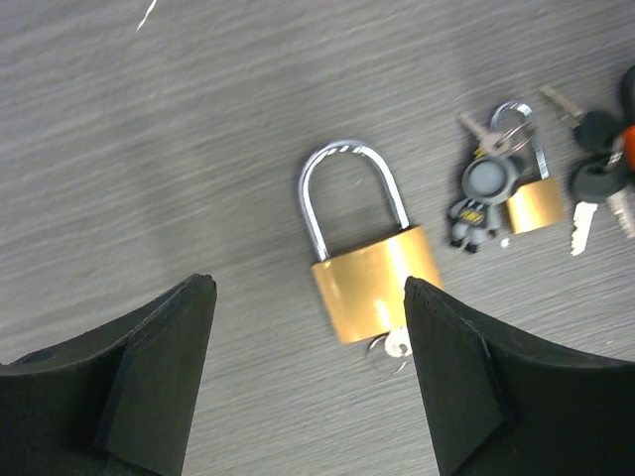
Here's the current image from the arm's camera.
What's the sideways correction so the jaws line up with the key near (596,128)? -> 16.3 cm right
Give the along-axis distance from the fingertip plane to the padlock near (360,282). -> 3.8 cm
How far in front of the tool tip does the key near (596,128) sit along the tool axis, ignoring sideways offset? -> 10.6 cm
The gripper needs to line up with the shackle near (358,148); what side-to-side move does that take? -> 2.7 cm right
How far forward of the tool tip is the shackle near (358,148), along the tool axis? -> 9.7 cm
Is the target, the padlock near (360,282), left or right of where the fingers are? -> right
